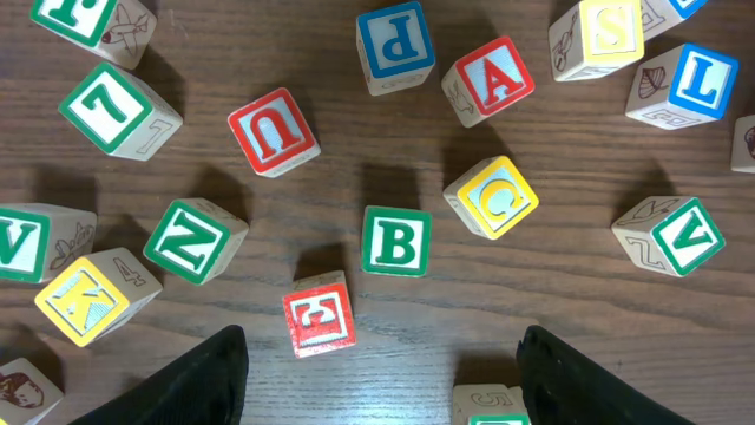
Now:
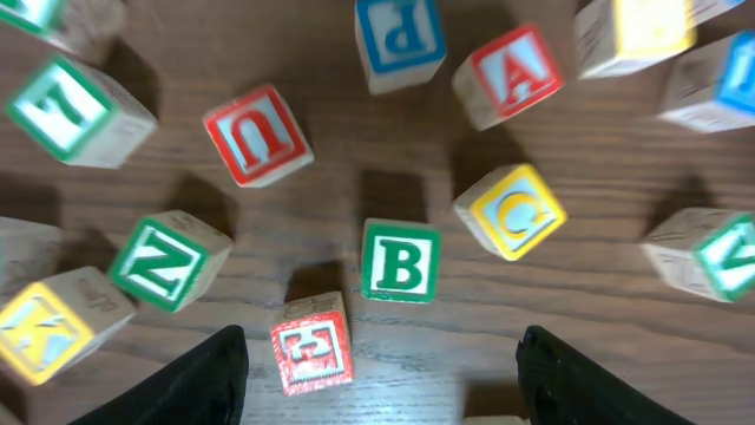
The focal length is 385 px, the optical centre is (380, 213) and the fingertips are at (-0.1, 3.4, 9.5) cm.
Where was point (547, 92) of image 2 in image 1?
[522, 94]
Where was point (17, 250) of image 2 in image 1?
[63, 231]
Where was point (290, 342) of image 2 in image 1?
[300, 311]
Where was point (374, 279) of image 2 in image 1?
[373, 255]
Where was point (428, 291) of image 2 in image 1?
[421, 265]
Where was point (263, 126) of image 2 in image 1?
[278, 123]
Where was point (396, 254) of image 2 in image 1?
[393, 233]
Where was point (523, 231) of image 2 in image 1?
[503, 214]
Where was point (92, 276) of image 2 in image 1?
[125, 256]
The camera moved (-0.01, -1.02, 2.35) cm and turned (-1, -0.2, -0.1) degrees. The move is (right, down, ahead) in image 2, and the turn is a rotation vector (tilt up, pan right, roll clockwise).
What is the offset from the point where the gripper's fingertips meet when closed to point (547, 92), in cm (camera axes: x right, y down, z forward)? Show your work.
Same point in image 1: (522, 94)
Lens distortion: small, but the shift is too small to rely on once the turn is undone
Depth by eye ~ 15.2 cm
Right of the camera = (x - centre x) * depth / focal length = (547 - 380) * 15.2 / 385 = 6.6 cm
Down from the camera = (y - centre y) * depth / focal length = (92 - 213) * 15.2 / 385 = -4.8 cm
Offset = (right, down, depth) - fingertips = (6.6, -4.8, 15.2) - (-0.1, 3.4, 9.5) = (6.7, -8.2, 5.7) cm
Between the fingers? no
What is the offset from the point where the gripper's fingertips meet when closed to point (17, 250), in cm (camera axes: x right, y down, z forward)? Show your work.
Same point in image 1: (63, 231)
Lens distortion: small
With the camera's turn undone = (63, 231) rotated by (1, 0.2, 0.1) degrees = (65, 224)
Parallax in x = 65 - 17 = 48 px
Pixels from centre = 65 - 380 = -315 px
Depth = (focal length * move right - pixels from centre * move ahead) / parallax = (385 * (-0.01) - (-315) * 2.35) / 48 = (-3.85 - (-740.25)) / 48 = 736.4 / 48 = 15.3 cm
Right of the camera ~ -14.6 cm
Down from the camera ~ 1.5 cm
Offset = (right, down, depth) - fingertips = (-14.6, 1.5, 15.3) - (-0.1, 3.4, 9.5) = (-14.5, -1.9, 5.8) cm
Between the fingers? no
